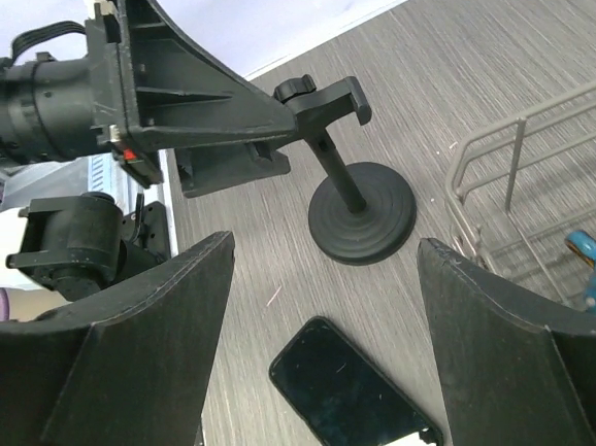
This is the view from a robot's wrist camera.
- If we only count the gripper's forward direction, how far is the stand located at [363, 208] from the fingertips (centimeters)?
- 16.8 centimeters
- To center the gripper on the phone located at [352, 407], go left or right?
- right
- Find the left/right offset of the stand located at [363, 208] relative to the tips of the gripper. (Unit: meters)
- right 0.034 meters
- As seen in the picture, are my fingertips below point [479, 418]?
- no
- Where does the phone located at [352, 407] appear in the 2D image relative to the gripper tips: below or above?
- below
